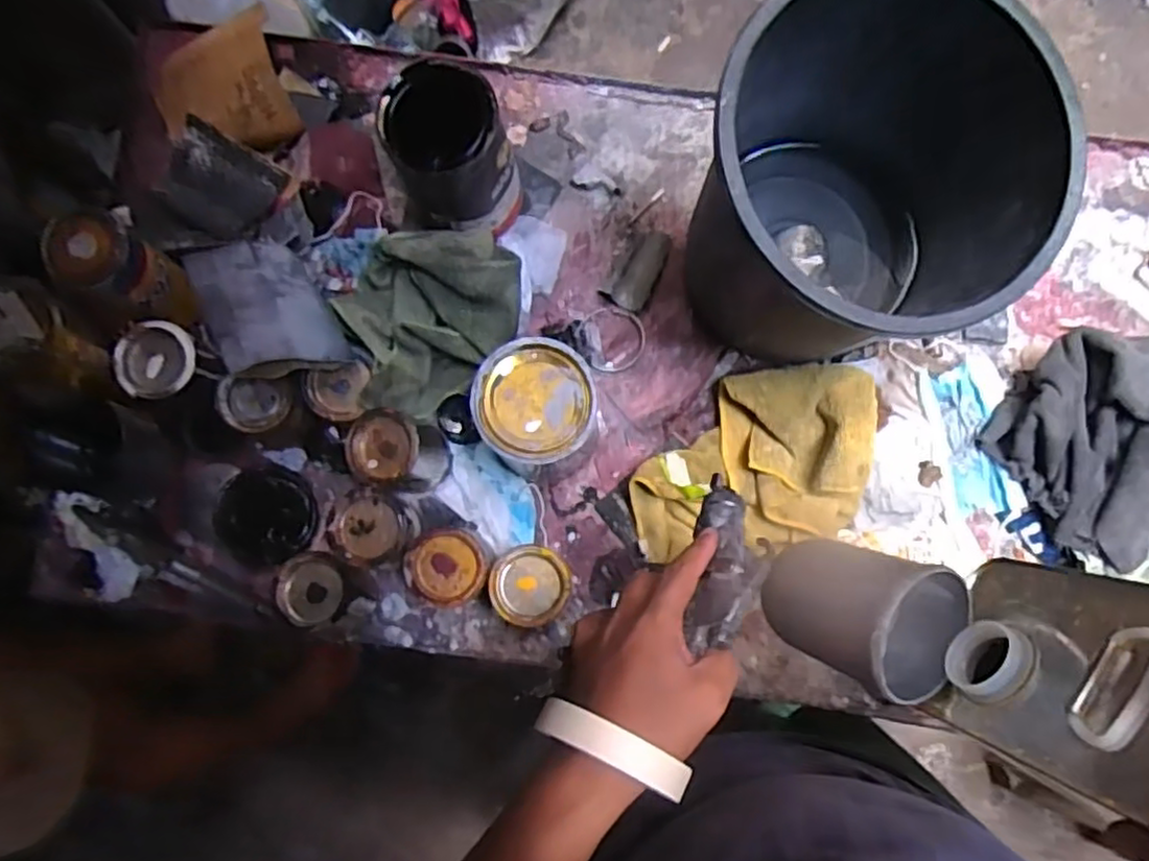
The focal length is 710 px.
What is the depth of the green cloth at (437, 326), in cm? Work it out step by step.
Opposite edges: (329, 302), (521, 302)
Actual size ≈ 18.7 cm
Size in pixels = 521 - 329 = 192 px
Distance = focal length * actual size / size in pixels = 710 * 18.7 / 192 = 69.2 cm
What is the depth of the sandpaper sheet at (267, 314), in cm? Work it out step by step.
Opposite edges: (182, 258), (351, 359)
Actual size ≈ 17.7 cm
Size in pixels = sqrt((351 - 182)^2 + (359 - 258)^2) = 197 px
Distance = focal length * actual size / size in pixels = 710 * 17.7 / 197 = 63.8 cm
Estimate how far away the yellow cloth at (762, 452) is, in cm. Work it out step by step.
Opposite edges: (633, 472), (871, 471)
Actual size ≈ 22.8 cm
Size in pixels = sqrt((871 - 633)^2 + (472 - 471)^2) = 238 px
Distance = focal length * actual size / size in pixels = 710 * 22.8 / 238 = 68.0 cm
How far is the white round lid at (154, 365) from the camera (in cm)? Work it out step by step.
Opposite edges: (111, 359), (197, 359)
Actual size ≈ 7.9 cm
Size in pixels = 197 - 111 = 86 px
Distance = focal length * actual size / size in pixels = 710 * 7.9 / 86 = 65.2 cm
